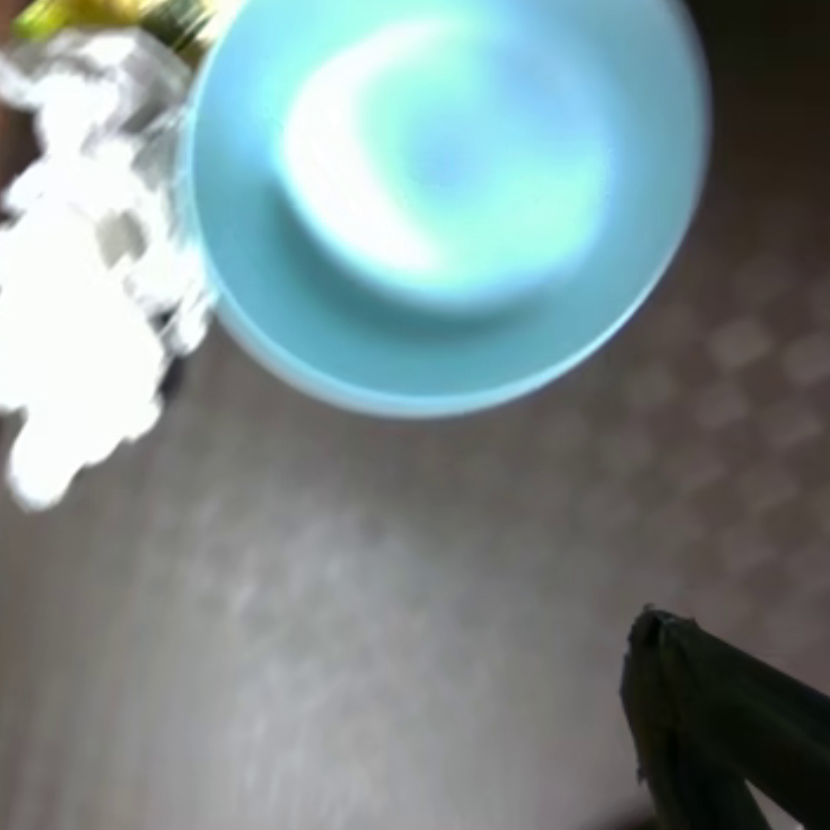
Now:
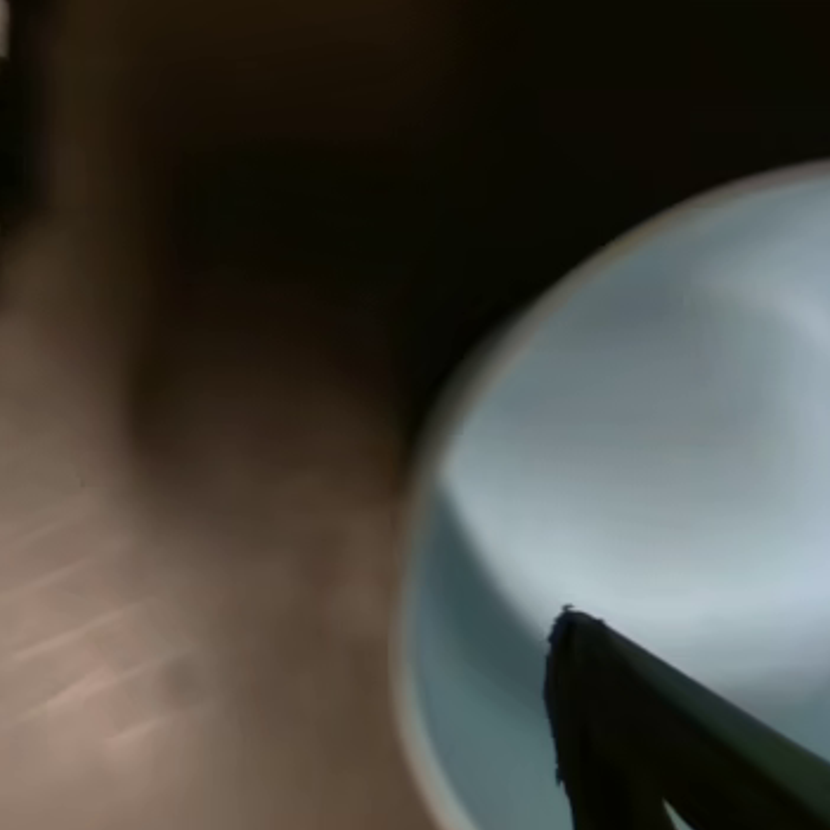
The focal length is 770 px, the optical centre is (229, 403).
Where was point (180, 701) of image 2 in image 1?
[375, 540]
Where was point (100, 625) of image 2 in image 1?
[320, 490]
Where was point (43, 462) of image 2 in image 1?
[277, 388]
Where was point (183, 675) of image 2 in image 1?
[375, 522]
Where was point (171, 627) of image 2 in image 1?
[365, 490]
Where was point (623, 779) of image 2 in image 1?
on the gripper
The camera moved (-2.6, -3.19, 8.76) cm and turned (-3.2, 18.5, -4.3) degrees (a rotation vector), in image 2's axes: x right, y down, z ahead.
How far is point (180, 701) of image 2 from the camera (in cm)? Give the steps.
Match in image 1: (375, 540)
Lens distortion: small
With the camera's turn undone = (375, 540) rotated by (3.2, -18.5, 4.3) degrees = (115, 496)
Disparity in y = 496 - 701 = -205 px
Pixels from centre = 496 - 403 = 93 px
Depth = (focal length * move down - pixels from centre * move ahead) / disparity = (770 * (-3.19) - 93 * 8.76) / (-205) = (-2456.3 - 814.68) / (-205) = -3270.98 / (-205) = 16.0 cm
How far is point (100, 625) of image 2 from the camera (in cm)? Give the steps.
Match in image 1: (320, 490)
Lens distortion: small
With the camera's turn undone = (320, 490) rotated by (3.2, -18.5, 4.3) degrees = (64, 445)
Disparity in y = 445 - 625 = -180 px
Pixels from centre = 445 - 403 = 42 px
Depth = (focal length * move down - pixels from centre * move ahead) / disparity = (770 * (-3.19) - 42 * 8.76) / (-180) = (-2456.3 - 367.92) / (-180) = -2824.22 / (-180) = 15.7 cm
